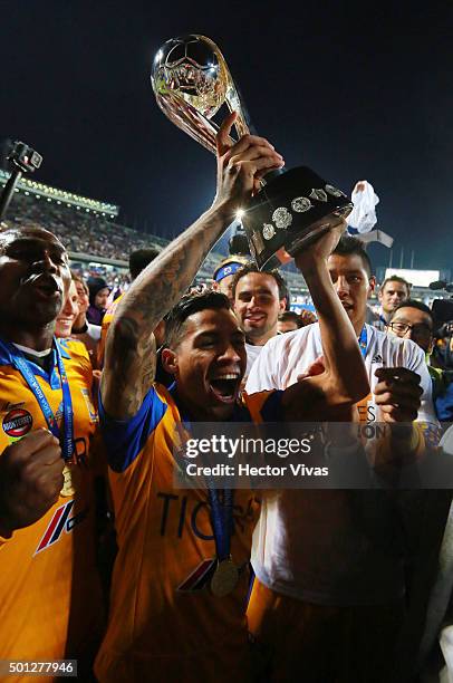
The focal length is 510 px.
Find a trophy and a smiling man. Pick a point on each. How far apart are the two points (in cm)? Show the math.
Trophy: pixel (280, 193), depth ≈ 93.7 cm
Smiling man: pixel (153, 422), depth ≈ 107.0 cm
Offset in the image plane ≈ 51.2 cm
Depth offset = 107.0 - 93.7 = 13.3 cm
Distance = √(offset in the image plane² + depth offset²) = √(51.2² + 13.3²) = 52.9 cm
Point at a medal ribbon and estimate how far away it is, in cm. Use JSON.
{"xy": [221, 520], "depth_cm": 107.7}
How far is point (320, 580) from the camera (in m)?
1.252
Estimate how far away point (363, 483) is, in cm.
125.4
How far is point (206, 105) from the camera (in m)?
1.212
